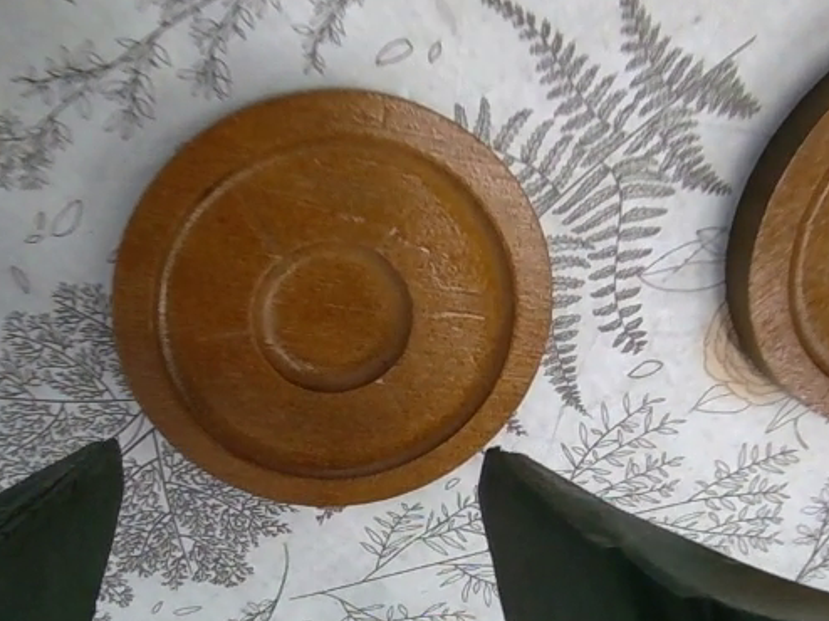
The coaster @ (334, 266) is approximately 4.2 inches in width.
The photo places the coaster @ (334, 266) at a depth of 7.0 inches.
